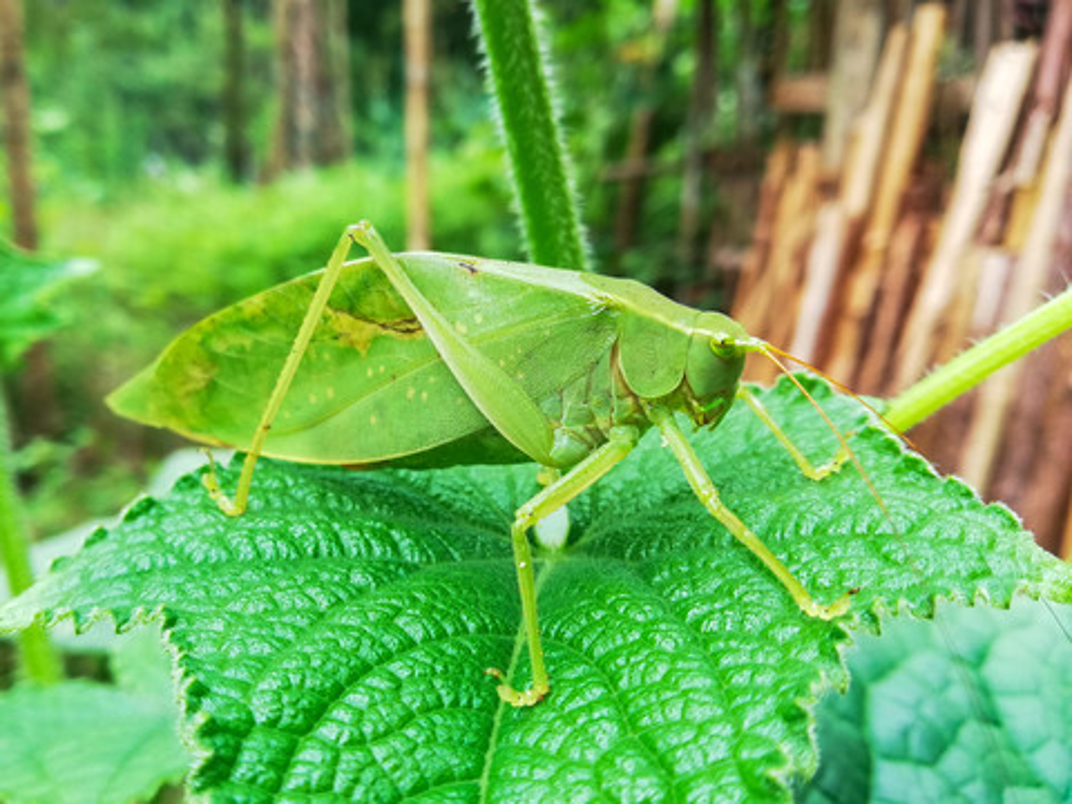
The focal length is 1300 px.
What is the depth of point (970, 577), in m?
0.097
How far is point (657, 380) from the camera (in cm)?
12.1
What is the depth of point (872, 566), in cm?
10.1
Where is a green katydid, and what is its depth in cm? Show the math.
Position in the image: (465, 385)
Endpoints: (117, 391), (847, 452)
Apparent span = √((847 − 117)² + (452 − 391)²) = 733 px
Physical span ≈ 7.0 cm
Distance from the camera = focal length × physical span / apparent span = 1300 × 7.0 / 733 = 12.4 cm
